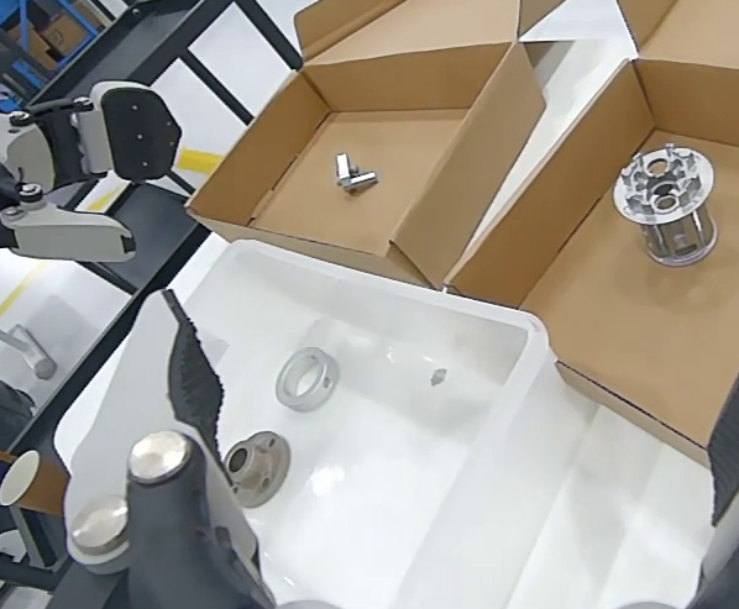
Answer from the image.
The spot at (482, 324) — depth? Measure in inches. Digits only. 12.1
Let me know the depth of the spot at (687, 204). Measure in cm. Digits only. 28.7
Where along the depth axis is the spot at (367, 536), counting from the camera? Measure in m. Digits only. 0.388
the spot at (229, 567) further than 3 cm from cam Yes
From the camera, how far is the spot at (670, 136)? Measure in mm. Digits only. 381
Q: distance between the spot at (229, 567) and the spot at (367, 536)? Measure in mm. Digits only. 329
